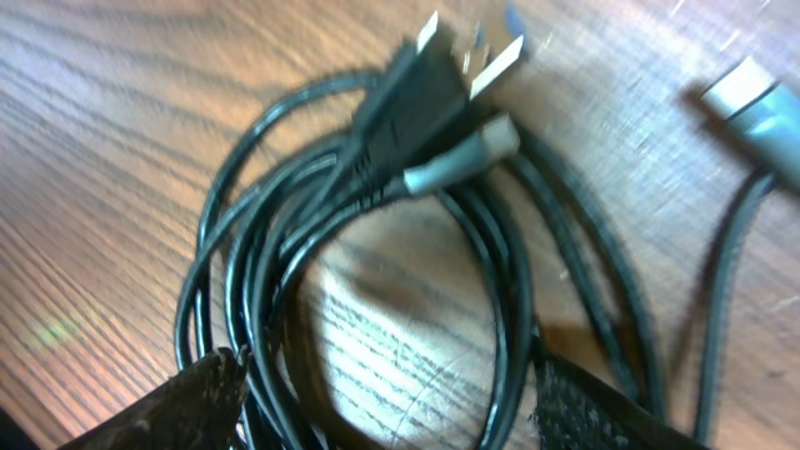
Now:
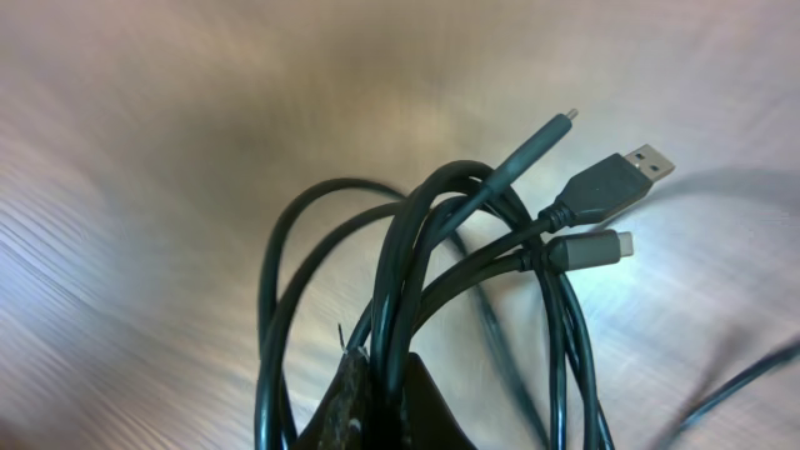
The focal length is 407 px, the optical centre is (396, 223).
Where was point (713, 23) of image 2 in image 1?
out of view
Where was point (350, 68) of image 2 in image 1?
out of view
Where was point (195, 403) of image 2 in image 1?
[148, 267]
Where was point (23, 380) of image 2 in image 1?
out of view
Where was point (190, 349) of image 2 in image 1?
[134, 171]
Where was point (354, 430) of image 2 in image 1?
on the gripper
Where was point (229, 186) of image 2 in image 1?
out of view
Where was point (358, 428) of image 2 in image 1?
on the gripper
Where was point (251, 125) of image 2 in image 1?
out of view
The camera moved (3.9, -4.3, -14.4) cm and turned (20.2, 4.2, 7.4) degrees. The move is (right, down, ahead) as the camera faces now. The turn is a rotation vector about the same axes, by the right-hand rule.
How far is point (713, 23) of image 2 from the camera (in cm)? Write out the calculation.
Same point in image 1: out of view, so can't triangulate
Depth ≈ 23.9 cm
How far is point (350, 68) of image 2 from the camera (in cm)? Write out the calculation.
Same point in image 1: out of view, so can't triangulate
Depth ≈ 28.6 cm
